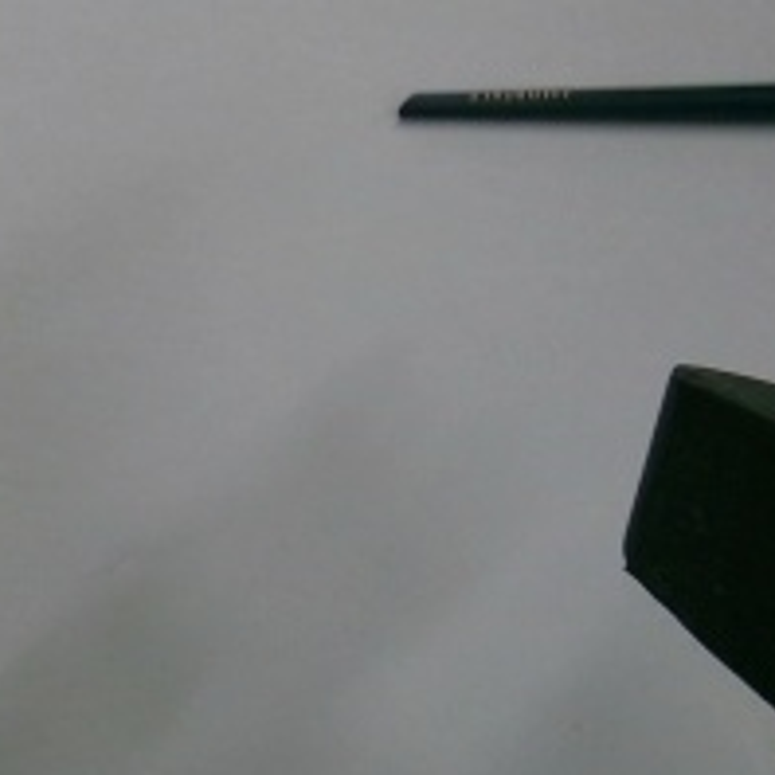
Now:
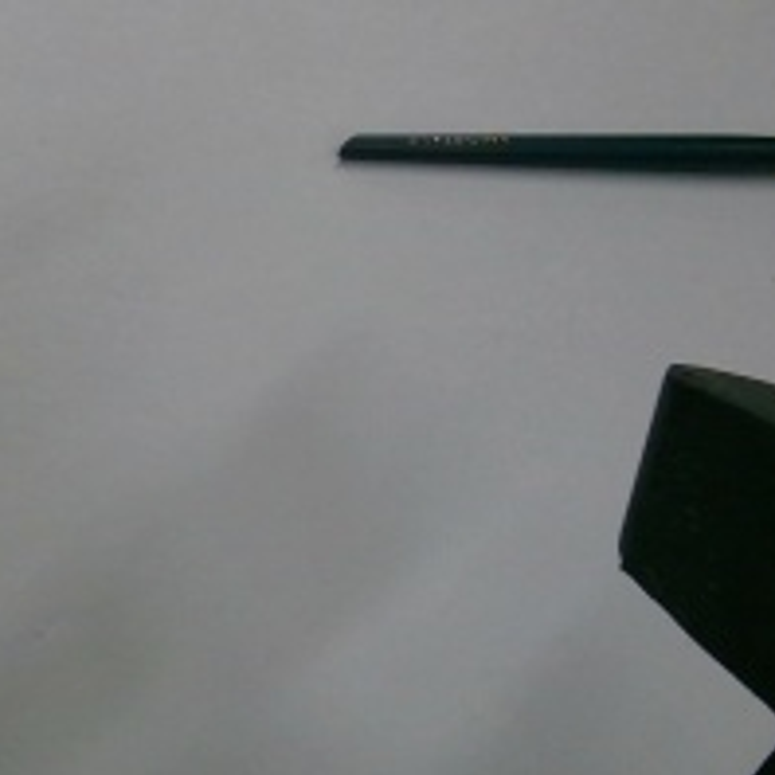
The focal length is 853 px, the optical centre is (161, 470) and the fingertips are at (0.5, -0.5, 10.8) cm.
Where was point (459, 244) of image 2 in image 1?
[522, 199]
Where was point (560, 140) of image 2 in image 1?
[625, 93]
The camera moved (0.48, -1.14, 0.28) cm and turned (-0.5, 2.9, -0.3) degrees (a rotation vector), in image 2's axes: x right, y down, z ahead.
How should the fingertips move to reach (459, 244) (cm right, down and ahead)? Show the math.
Match in image 1: (522, 199)
Lens distortion: small
With the camera's turn undone = (522, 199) rotated by (0.5, -2.9, 0.3) degrees = (474, 198)
Disparity in y = 198 - 244 = -46 px
Pixels from centre = 198 - 470 = -272 px
Depth = (focal length × move down - pixels from centre × move ahead) / disparity = (853 × (-1.14) - (-272) × 0.28) / (-46) = (-972.42 - (-76.16)) / (-46) = -896.26 / (-46) = 19.5 cm
Right of the camera = (x - centre x) × depth / focal length = (459 - 161) × 19.5 / 853 = 6.8 cm
Down from the camera = (y - centre y) × depth / focal length = (244 - 470) × 19.5 / 853 = -5.2 cm
From the fingertips = (right, down, depth) - fingertips = (6.8, -5.2, 19.5) - (0.5, -0.5, 10.8) = (6.3, -4.7, 8.7) cm
Would closing now pinch that exact spot? no
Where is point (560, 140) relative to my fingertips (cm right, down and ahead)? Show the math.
Match in image 1: (625, 93)
Lens distortion: small
With the camera's turn undone = (625, 93) rotated by (0.5, -2.9, 0.3) degrees = (574, 96)
Disparity in y = 96 - 140 = -44 px
Pixels from centre = 96 - 470 = -374 px
Depth = (focal length × move down - pixels from centre × move ahead) / disparity = (853 × (-1.14) - (-374) × 0.28) / (-44) = (-972.42 - (-104.72)) / (-44) = -867.7 / (-44) = 19.7 cm
Right of the camera = (x - centre x) × depth / focal length = (560 - 161) × 19.7 / 853 = 9.2 cm
Down from the camera = (y - centre y) × depth / focal length = (140 - 470) × 19.7 / 853 = -7.6 cm
From the fingertips = (right, down, depth) - fingertips = (9.2, -7.6, 19.7) - (0.5, -0.5, 10.8) = (8.7, -7.1, 8.9) cm
Would closing now pinch that exact spot? no
